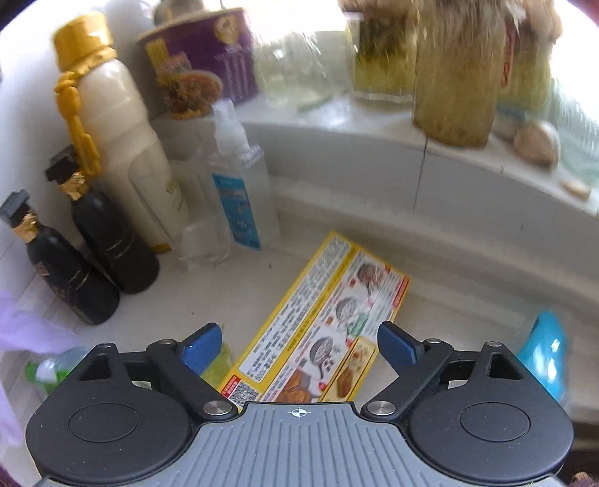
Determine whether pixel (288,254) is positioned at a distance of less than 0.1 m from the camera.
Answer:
No.
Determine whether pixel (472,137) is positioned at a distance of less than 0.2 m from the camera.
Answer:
Yes.
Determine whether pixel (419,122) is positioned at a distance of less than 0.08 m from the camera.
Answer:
No.
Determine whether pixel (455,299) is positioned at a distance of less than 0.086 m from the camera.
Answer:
No.
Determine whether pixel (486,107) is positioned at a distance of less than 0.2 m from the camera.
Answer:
Yes.
